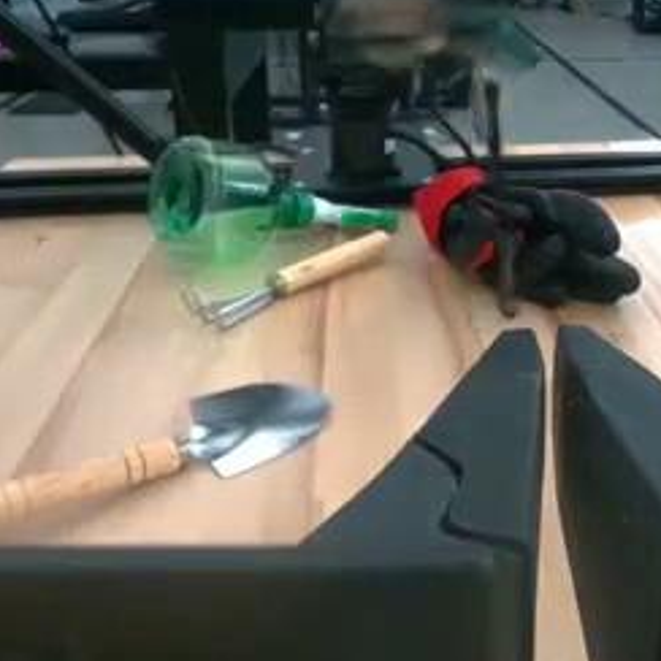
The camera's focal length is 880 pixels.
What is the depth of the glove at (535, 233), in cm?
58.4
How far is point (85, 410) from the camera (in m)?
0.454
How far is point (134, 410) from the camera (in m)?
0.453
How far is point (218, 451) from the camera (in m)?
0.414
